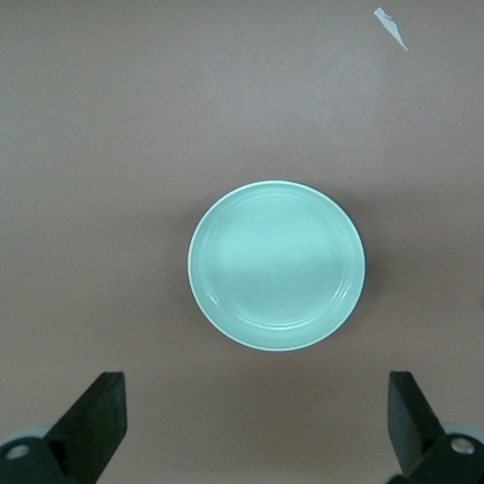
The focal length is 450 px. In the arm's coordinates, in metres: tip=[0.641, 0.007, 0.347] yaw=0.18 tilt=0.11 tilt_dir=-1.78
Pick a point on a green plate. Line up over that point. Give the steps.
Green plate: pixel (276, 254)
Spot straight below the gripper: (290, 209)
Offset right in the picture ≈ -0.017 m
Offset up in the picture ≈ -0.053 m
Picture right, in the arm's axes = (cos(yaw), sin(yaw)) = (cos(0.18), sin(0.18)) = (0.984, 0.179)
Picture up, in the arm's axes = (-sin(yaw), cos(yaw)) = (-0.179, 0.984)
Move = offset right × picture right + offset up × picture up = -0.017 × (0.984, 0.179) + (-0.053) × (-0.179, 0.984) = (-0.007, -0.055) m
Target = tip + move = (0.641, 0.007) + (-0.007, -0.055) = (0.634, -0.048) m
Distance to move = √((-0.007)² + (-0.055)²) = 0.055 m
Lined up to begin with (within 0.02 m)? 0.055 ≥ 0.02, so no
